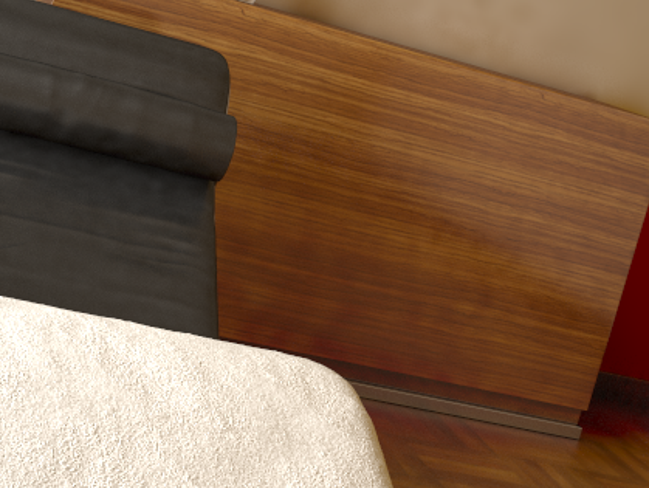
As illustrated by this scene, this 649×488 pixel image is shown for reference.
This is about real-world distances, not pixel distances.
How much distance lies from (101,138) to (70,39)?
25cm

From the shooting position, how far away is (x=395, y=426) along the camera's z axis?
3475mm

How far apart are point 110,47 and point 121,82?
0.25 feet

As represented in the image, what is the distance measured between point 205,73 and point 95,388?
4.13ft

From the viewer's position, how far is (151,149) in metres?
2.53

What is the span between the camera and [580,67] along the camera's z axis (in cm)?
404

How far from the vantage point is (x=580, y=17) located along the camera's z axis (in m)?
4.00

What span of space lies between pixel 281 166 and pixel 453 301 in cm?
60

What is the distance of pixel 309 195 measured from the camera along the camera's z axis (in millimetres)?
3445

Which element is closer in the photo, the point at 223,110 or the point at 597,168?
the point at 223,110

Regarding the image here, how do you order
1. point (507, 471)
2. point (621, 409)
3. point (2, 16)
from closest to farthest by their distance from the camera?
point (2, 16) → point (507, 471) → point (621, 409)

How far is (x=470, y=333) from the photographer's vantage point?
3.66 m

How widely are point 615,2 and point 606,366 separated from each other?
1.13m

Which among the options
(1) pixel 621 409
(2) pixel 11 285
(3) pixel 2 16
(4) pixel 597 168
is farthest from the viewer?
(1) pixel 621 409

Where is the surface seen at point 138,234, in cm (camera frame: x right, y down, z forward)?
(-33, -2, 248)

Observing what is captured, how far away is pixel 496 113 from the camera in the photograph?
139 inches

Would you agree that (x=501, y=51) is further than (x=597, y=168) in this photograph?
Yes

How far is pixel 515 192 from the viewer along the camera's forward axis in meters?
3.60

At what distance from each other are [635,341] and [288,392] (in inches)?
111

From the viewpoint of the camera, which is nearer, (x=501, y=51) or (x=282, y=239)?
(x=282, y=239)

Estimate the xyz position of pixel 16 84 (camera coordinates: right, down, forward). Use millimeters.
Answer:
(-549, -284, 2435)

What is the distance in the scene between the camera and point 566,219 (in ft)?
12.0

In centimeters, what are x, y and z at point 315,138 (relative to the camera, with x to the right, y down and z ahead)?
(-2, -26, 341)
